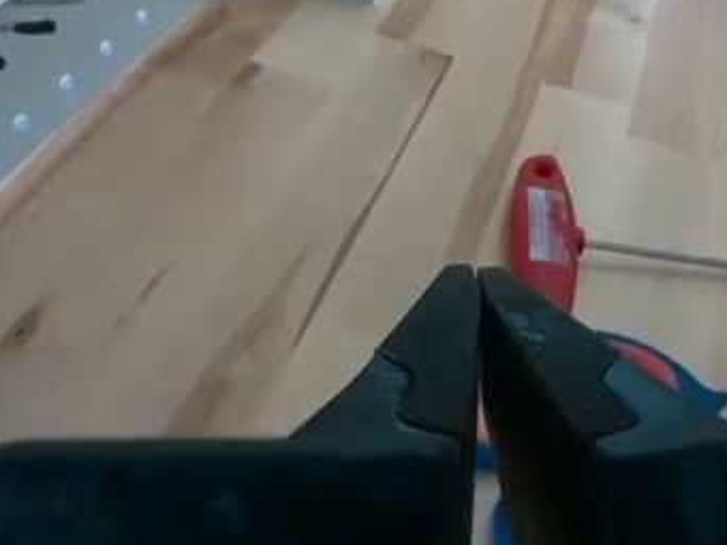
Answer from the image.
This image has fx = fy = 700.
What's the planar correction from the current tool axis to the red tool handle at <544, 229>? right 3.6 cm, down 4.8 cm
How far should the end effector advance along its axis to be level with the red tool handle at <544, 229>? around 13.0 cm
